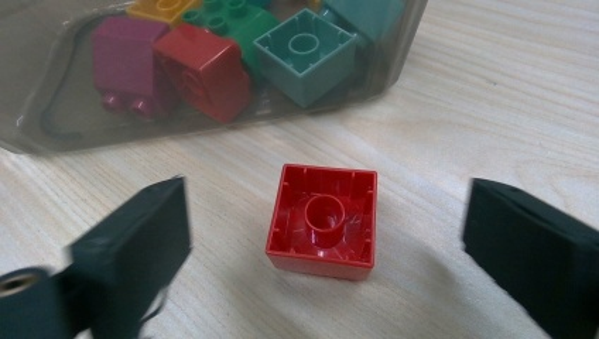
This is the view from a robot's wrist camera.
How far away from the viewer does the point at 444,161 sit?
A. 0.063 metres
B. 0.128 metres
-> B
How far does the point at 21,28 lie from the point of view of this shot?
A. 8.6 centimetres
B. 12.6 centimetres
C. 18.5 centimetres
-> C
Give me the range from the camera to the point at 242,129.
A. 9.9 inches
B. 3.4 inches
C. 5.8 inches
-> C
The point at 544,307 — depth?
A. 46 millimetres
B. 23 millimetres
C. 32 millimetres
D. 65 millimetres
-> D
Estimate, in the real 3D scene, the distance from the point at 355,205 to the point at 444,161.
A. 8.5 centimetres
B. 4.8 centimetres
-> B
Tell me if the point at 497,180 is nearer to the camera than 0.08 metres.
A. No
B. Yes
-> A
